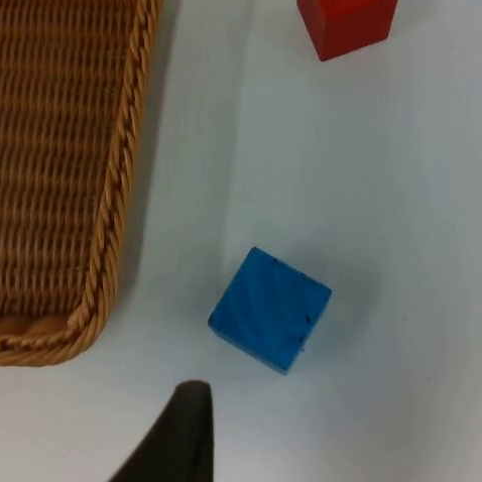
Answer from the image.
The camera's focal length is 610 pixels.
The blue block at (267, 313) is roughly 5.0 centimetres across.
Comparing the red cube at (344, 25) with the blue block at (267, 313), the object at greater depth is the red cube.
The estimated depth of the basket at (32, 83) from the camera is 40.8 centimetres.
